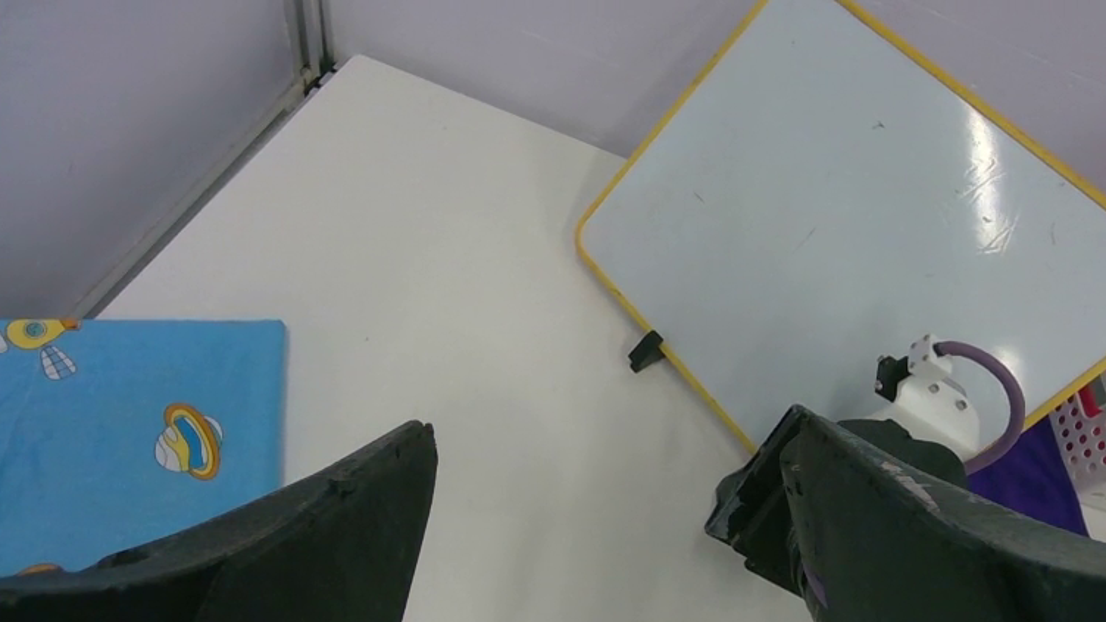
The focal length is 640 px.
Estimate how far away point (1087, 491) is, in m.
0.566
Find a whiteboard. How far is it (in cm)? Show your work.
Position in the image: (831, 219)
Opposite edges: (741, 436), (1000, 118)
Apparent size = sqrt((1000 - 741)^2 + (436 - 118)^2) = 410 px
Physical size: about 27.4 cm
Distance from the camera = focal length * physical size / apparent size = 640 * 27.4 / 410 = 42.8 cm
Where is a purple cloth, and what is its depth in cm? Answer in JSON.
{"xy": [1022, 481], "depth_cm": 56.2}
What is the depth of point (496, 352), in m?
0.500
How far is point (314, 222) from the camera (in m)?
0.520
